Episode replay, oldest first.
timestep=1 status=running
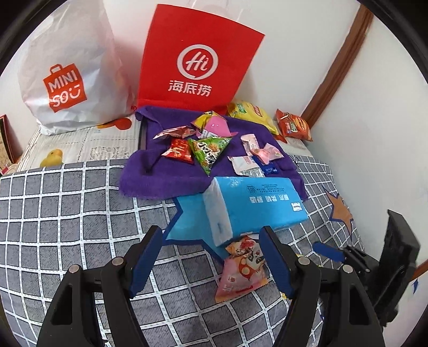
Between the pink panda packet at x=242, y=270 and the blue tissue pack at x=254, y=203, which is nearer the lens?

pink panda packet

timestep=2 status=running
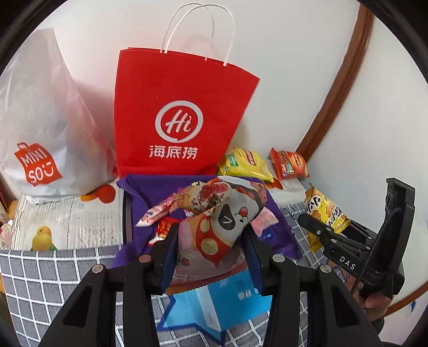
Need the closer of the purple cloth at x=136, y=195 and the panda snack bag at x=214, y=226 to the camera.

panda snack bag

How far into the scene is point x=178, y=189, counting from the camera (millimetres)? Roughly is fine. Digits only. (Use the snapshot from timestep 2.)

349

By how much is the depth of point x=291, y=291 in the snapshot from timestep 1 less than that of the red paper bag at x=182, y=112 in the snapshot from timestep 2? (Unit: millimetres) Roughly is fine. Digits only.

194

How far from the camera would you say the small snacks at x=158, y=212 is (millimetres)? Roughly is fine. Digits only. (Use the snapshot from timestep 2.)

270

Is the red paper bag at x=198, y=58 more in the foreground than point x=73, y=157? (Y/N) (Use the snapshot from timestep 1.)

N

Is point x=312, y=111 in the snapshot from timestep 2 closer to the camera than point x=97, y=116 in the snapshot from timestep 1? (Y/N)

N

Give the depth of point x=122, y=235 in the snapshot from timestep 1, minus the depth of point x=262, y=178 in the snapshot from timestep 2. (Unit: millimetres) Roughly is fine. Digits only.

-280

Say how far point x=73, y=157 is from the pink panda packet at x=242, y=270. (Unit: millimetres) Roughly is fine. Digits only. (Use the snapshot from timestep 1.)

325

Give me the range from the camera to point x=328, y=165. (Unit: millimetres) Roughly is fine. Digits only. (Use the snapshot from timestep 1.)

586

